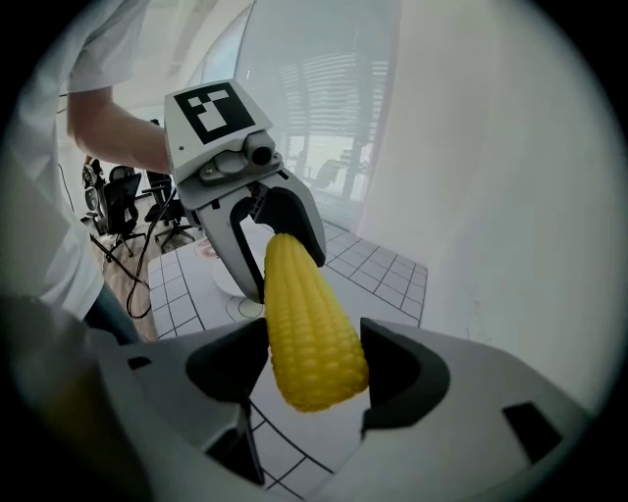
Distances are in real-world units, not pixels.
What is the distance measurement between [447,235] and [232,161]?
0.507 metres

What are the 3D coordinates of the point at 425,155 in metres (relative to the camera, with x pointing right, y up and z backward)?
(0.308, 0.256, -0.307)

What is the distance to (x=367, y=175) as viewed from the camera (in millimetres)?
442

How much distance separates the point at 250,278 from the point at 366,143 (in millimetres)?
524

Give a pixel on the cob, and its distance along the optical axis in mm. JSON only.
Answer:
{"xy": [307, 323], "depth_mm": 70}

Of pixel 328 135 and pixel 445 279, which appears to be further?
pixel 328 135

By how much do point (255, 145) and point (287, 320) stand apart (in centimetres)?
12.7

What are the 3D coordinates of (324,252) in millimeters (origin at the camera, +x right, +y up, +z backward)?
(12, -4, -156)

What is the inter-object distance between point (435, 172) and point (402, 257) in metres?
0.279

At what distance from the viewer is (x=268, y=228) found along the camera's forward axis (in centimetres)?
51.1

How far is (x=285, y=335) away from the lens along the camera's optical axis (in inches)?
2.61

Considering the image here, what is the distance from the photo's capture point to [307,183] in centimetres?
62.5

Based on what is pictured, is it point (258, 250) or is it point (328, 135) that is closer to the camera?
point (258, 250)

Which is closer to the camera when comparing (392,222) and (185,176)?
(185,176)

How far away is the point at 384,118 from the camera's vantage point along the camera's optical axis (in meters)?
0.334

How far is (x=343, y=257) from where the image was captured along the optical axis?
418 millimetres

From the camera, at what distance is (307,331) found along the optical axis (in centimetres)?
6.5

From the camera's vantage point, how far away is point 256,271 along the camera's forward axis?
0.369 feet
